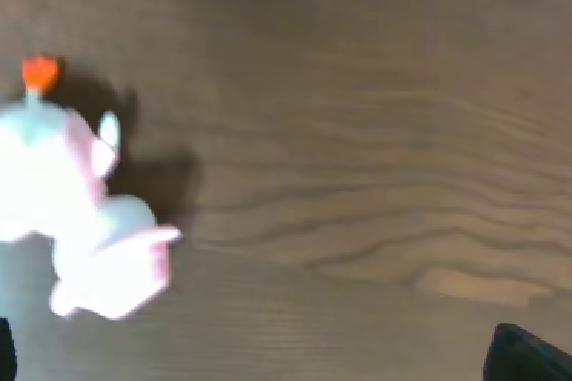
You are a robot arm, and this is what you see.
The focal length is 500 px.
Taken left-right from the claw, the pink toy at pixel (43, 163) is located 8.1cm to the left.
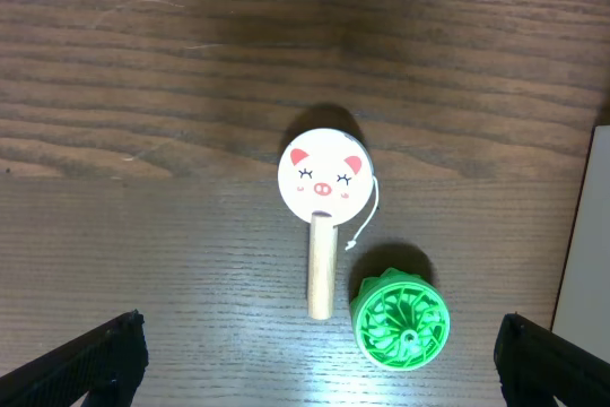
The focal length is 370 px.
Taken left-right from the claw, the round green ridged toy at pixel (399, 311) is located 4.4cm to the right.
